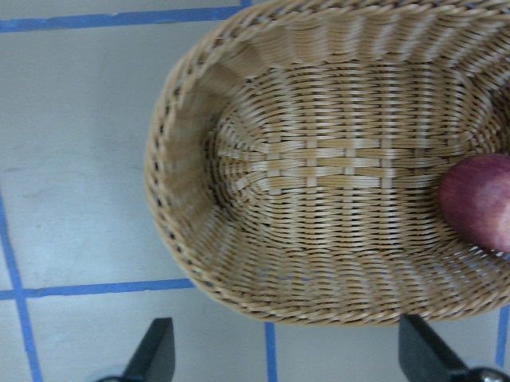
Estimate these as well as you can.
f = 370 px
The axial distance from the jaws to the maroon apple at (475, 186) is 13 centimetres.
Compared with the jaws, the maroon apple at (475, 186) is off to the right.
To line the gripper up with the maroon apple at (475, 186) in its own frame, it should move 16 centimetres right and 5 centimetres up.
